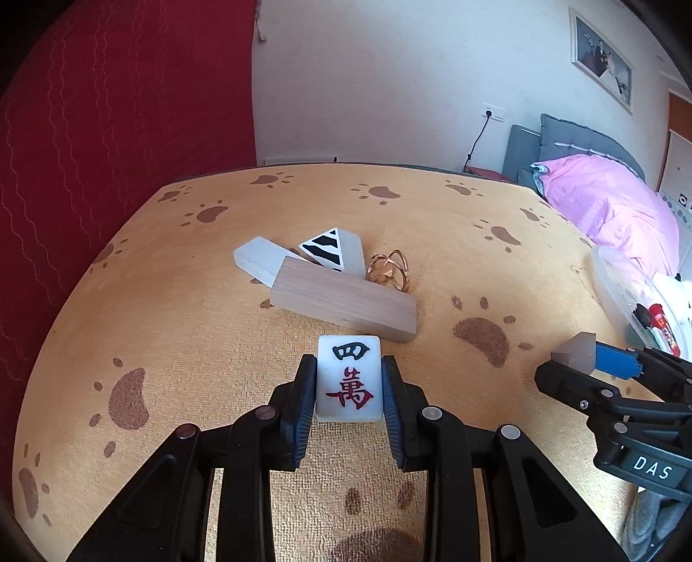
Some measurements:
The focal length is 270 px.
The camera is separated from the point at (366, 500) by 9.6 cm.
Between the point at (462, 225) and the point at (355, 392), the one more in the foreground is the point at (355, 392).
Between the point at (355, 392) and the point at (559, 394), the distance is 10.9 cm.
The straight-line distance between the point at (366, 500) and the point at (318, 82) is 154.7 cm.
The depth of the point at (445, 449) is 6.1 cm.
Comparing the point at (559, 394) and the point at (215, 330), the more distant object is the point at (215, 330).
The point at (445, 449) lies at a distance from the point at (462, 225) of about 27.6 cm.
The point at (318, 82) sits 106.4 cm from the camera.
